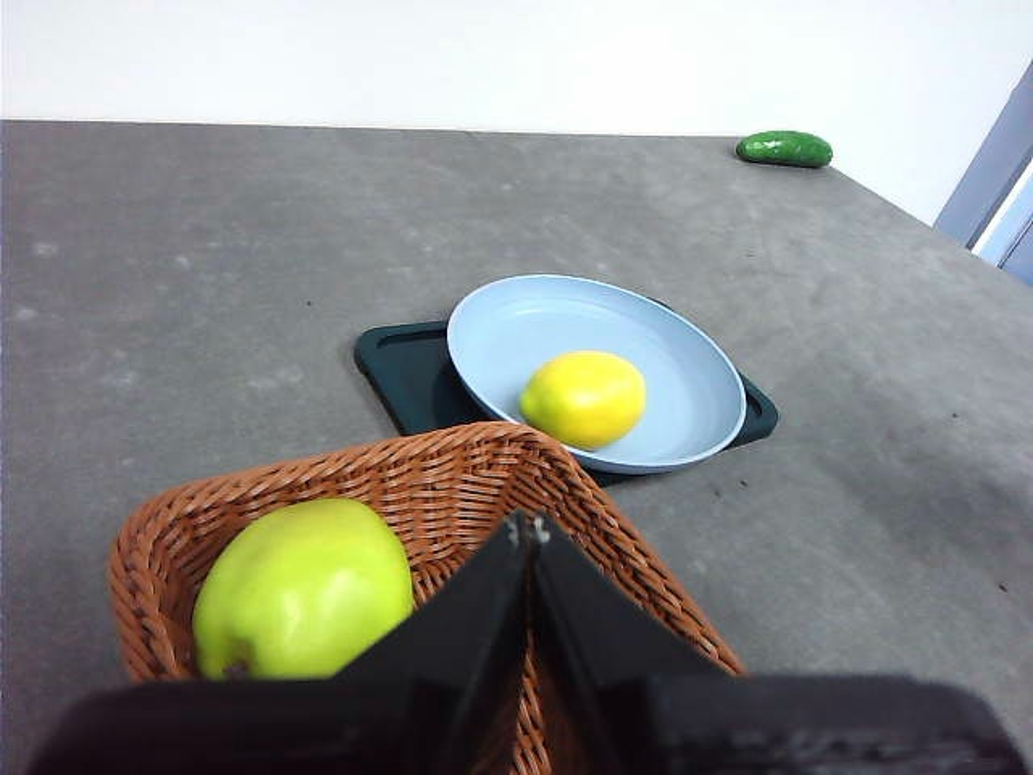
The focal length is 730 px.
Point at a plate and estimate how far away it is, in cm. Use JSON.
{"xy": [522, 322], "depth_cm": 53.7}
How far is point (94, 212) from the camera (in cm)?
53.0
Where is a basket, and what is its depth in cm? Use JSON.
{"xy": [443, 488], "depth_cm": 35.0}
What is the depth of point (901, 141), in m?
1.174
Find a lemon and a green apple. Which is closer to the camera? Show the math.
Lemon: at (586, 396), depth ≈ 41.0 cm
Green apple: at (310, 585), depth ≈ 24.5 cm
Depths: 24.5 < 41.0
Answer: green apple
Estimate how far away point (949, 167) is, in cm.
126.5
